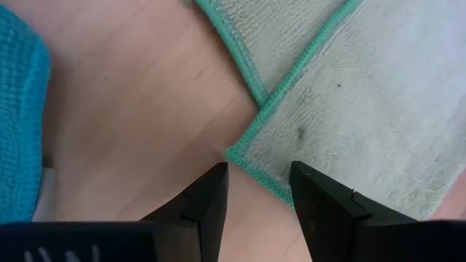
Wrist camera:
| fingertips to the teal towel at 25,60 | 0.07 m to the left / 0.05 m up / 0.03 m back |
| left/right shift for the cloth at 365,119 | 0.07 m to the right |
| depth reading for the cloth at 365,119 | 0.14 m |
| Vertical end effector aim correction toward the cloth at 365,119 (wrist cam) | up |
